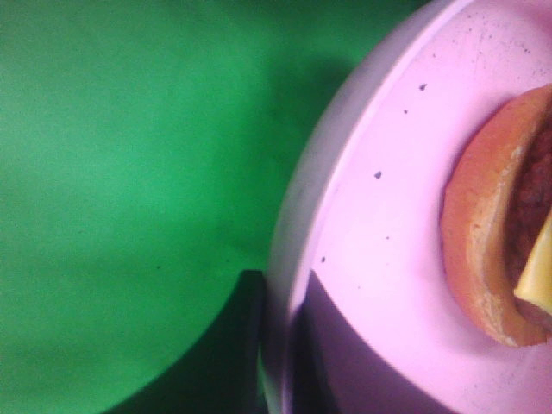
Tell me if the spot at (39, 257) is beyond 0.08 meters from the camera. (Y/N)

Y

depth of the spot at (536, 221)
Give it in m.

0.14 meters

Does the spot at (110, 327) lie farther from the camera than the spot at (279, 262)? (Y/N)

Y

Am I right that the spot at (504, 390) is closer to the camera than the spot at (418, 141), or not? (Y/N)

N

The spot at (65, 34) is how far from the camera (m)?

0.17 meters

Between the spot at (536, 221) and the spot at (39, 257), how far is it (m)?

0.18 meters

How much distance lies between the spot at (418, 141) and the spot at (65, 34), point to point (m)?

0.14 meters

